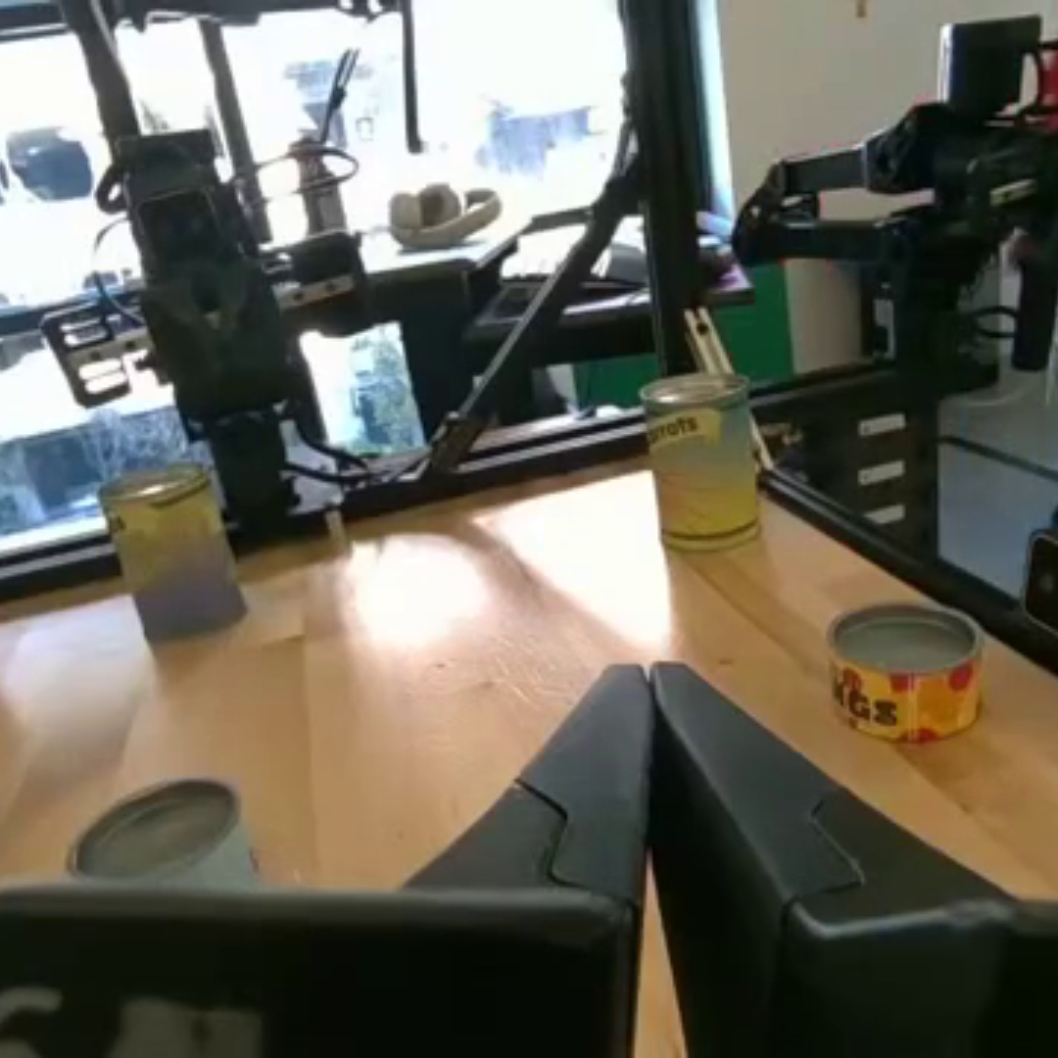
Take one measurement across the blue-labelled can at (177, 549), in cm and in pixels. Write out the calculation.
Actual span ≈ 6.3 cm
Endpoints: (123, 566), (224, 536)
Apparent span = sqrt((224 - 123)^2 + (566 - 536)^2) = 105 px
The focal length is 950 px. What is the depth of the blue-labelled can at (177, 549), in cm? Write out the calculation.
Distance = focal length * actual span / apparent span = 950 * 6.3 / 105 = 57.0 cm
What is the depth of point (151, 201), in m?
0.55
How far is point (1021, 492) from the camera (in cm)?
288.4
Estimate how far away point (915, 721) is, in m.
0.39
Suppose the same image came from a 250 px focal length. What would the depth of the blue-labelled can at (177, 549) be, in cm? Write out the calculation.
Distance = focal length * actual span / apparent span = 250 * 6.3 / 105 = 15.0 cm
